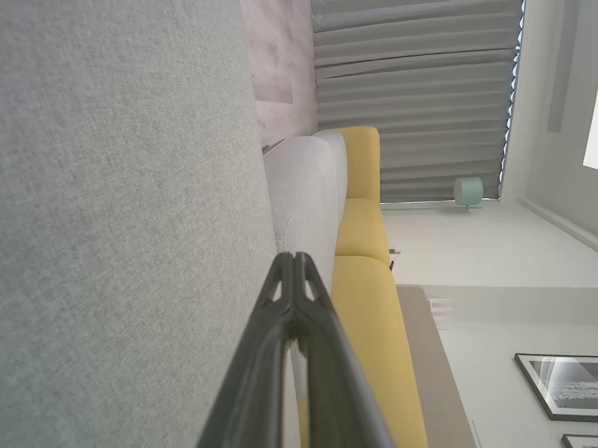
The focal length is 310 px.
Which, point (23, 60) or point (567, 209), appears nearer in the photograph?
point (23, 60)

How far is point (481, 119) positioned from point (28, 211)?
394.3cm

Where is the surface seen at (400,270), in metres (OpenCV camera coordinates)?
(0.728, 0.334, 2.188)

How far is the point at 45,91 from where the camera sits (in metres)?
0.104

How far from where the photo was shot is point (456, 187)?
10.364ft

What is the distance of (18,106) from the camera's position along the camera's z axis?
0.095m

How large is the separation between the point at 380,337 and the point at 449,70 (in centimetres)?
312.9

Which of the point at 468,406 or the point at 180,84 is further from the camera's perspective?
the point at 468,406

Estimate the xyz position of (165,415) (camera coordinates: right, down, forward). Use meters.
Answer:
(-0.072, 0.104, 0.157)

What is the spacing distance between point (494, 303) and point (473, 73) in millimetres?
2448

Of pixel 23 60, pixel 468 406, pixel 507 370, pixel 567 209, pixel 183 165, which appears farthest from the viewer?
pixel 567 209

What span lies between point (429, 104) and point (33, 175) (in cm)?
376.9

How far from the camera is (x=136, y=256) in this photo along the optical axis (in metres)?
0.143

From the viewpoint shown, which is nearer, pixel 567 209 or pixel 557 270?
pixel 557 270

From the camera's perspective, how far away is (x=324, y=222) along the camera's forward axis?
1022 millimetres

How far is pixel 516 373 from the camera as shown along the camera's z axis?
1.587m

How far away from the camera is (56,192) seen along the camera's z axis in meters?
0.107

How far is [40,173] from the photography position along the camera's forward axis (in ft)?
0.332

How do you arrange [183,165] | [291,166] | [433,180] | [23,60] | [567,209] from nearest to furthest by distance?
[23,60] → [183,165] → [291,166] → [567,209] → [433,180]

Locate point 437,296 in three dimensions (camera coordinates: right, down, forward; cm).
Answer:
(90.2, 47.4, 198.1)

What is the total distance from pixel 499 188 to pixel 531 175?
1.059 feet

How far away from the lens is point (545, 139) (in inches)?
121.83

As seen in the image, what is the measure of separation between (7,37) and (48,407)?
0.126 metres
